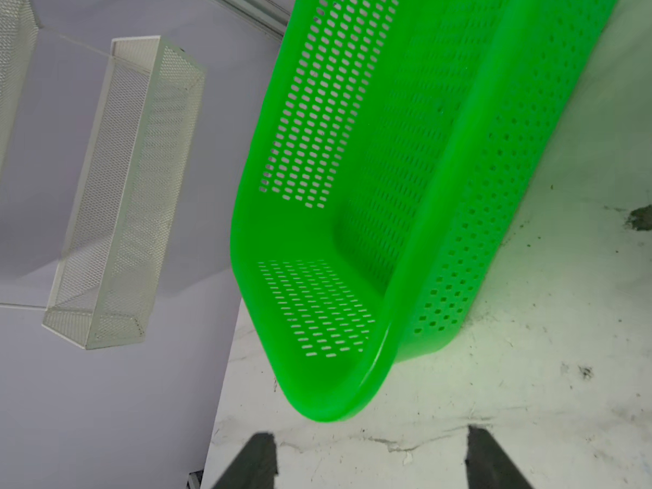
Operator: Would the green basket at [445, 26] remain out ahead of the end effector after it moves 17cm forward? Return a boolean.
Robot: true
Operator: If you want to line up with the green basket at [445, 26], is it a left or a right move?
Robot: Going by the photo, right.
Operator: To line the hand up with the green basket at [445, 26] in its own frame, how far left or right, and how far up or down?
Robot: Move 7.1cm right and 9.8cm up.
